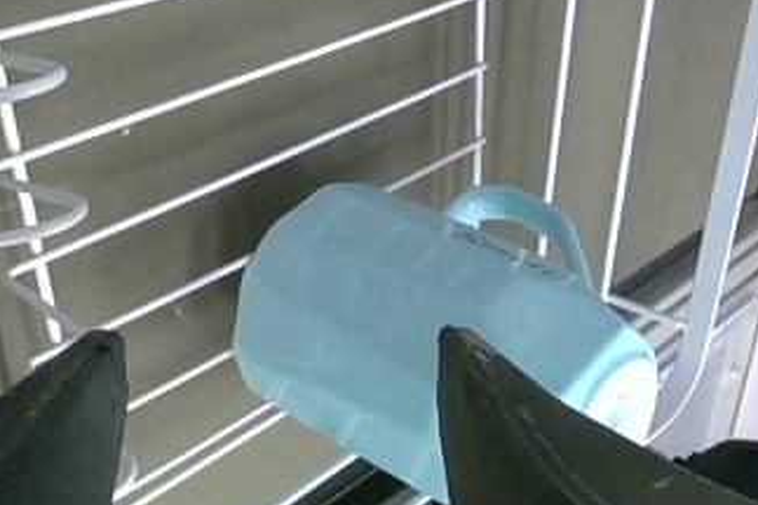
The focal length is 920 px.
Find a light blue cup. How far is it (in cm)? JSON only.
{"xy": [350, 287], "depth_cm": 26.9}
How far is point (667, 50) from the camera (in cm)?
48.7
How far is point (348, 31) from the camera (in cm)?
32.3
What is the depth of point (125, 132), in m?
0.276
